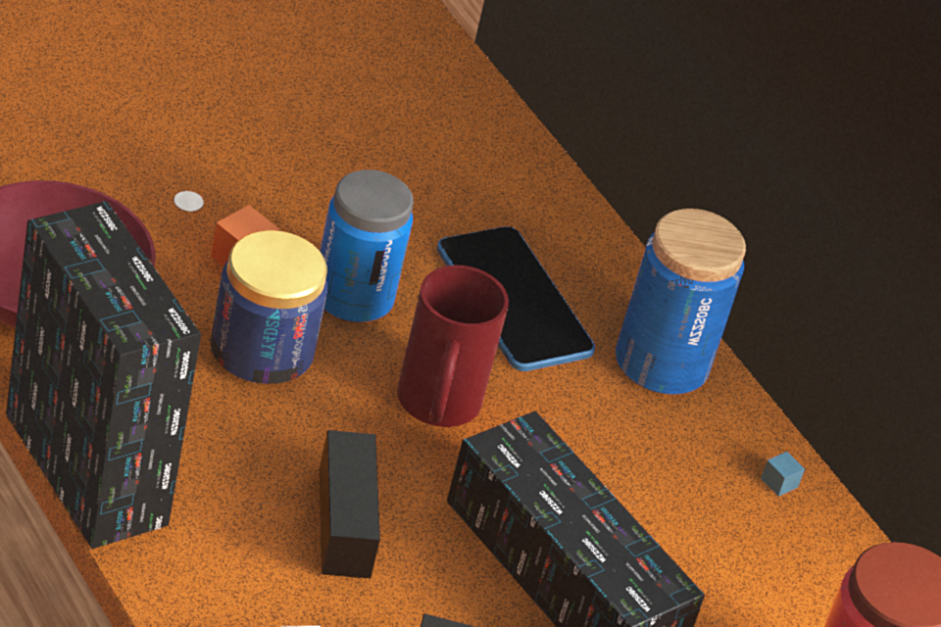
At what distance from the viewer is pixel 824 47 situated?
248.6 centimetres

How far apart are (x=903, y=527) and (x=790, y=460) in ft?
0.87

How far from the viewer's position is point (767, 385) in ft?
8.77

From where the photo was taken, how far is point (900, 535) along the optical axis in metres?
2.56

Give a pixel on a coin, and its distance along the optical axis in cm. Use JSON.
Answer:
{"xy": [188, 202], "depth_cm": 244.3}

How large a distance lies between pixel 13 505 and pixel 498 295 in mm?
1138

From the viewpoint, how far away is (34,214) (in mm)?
2363

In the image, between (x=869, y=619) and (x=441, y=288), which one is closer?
(x=869, y=619)

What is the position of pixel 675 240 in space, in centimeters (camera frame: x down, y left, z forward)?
(-5.6, -15.8, 230.7)

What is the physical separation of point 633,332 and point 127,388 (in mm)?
478

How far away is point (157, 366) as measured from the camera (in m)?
2.05

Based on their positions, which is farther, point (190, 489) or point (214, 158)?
point (214, 158)

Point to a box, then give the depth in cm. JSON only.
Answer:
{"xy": [101, 372], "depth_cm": 205.6}

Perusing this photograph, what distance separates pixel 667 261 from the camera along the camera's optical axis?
2.30 meters

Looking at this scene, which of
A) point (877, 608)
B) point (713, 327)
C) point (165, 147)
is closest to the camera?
point (877, 608)

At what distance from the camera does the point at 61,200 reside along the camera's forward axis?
2.36 m

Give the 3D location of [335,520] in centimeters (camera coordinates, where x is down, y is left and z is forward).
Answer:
(15.0, 9.7, 215.8)

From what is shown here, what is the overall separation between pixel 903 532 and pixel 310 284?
608 mm

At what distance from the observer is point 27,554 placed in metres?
3.22
